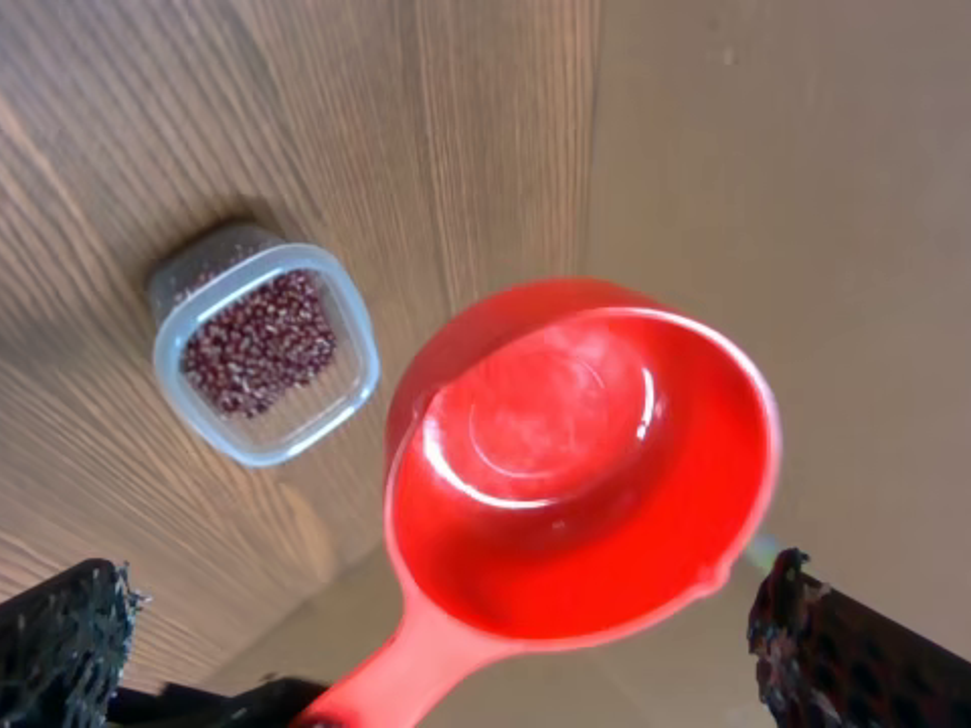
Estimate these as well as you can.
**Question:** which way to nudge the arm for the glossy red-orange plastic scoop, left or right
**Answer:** right

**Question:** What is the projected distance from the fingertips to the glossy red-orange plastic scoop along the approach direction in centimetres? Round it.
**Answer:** 4 centimetres

